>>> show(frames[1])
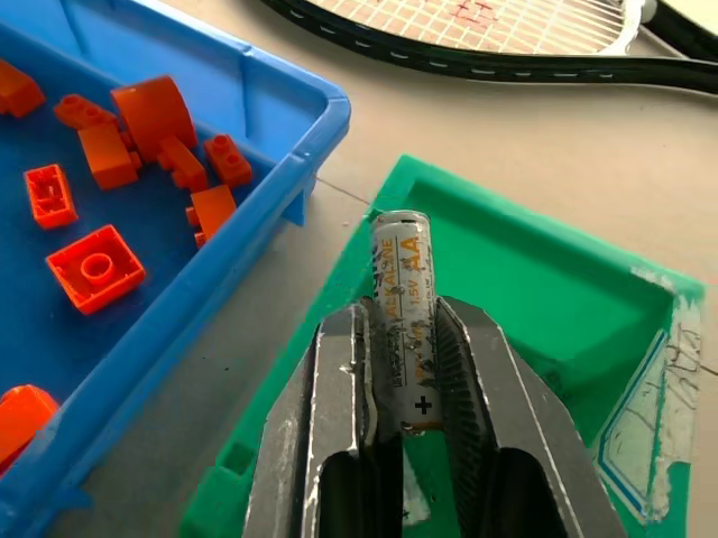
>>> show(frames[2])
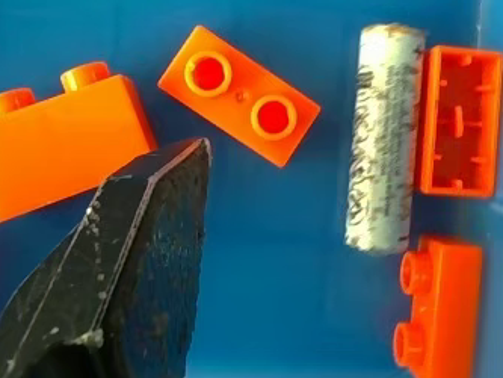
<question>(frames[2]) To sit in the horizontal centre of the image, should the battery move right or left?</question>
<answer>left</answer>
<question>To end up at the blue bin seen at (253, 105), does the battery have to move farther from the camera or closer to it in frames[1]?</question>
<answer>farther</answer>
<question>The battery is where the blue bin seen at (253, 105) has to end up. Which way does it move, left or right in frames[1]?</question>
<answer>right</answer>
